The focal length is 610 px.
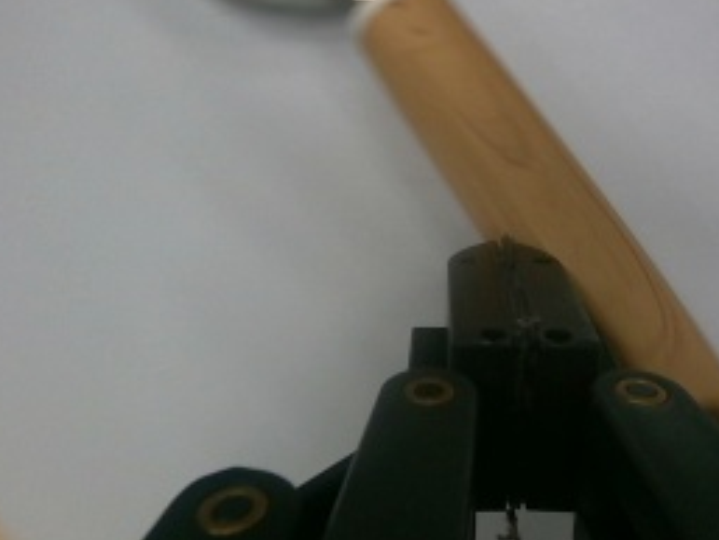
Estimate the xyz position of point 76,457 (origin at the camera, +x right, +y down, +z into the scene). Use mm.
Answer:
(-52, 35, 121)

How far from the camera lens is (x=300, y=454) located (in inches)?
4.60

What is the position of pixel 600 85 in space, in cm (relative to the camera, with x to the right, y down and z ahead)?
(5.3, -4.1, 12.7)

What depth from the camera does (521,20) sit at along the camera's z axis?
0.134 m

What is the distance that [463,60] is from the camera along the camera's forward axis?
9.4cm

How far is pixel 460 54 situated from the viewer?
9.4cm

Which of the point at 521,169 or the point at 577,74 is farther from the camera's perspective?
the point at 577,74

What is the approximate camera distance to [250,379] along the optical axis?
12.1 cm

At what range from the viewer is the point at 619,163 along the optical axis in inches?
4.78

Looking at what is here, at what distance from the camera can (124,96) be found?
0.140 m

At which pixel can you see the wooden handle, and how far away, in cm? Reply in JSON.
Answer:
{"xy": [546, 197], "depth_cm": 9.1}

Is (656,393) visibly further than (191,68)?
No

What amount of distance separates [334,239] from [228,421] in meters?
0.041

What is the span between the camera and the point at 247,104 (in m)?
0.136

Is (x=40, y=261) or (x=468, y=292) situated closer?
(x=468, y=292)

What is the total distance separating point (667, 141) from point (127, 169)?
114 mm

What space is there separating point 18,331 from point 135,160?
1.60 inches

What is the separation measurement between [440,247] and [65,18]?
10.2 cm
